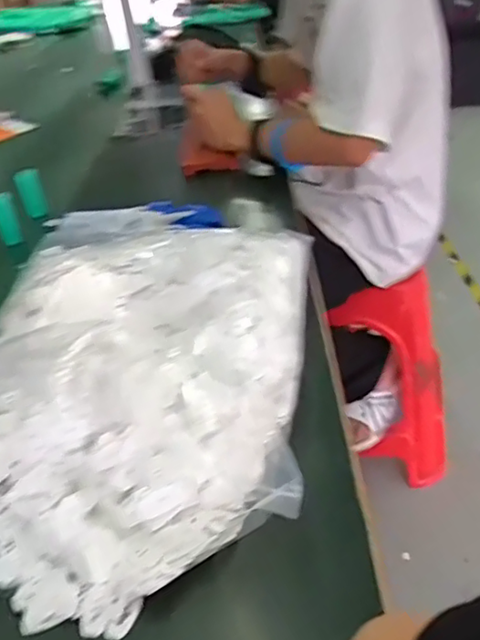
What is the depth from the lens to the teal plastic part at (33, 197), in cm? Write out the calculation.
Opposite edges: (24, 169), (39, 219)
Actual size across the view ~ 8.4 cm
Apparent size = sqrt((39 - 24)**2 + (219 - 169)**2) = 52 px
Focal length ~ 620 px
Depth = focal length * actual size / apparent size = 620 * 8.4 / 52 = 100.2 cm
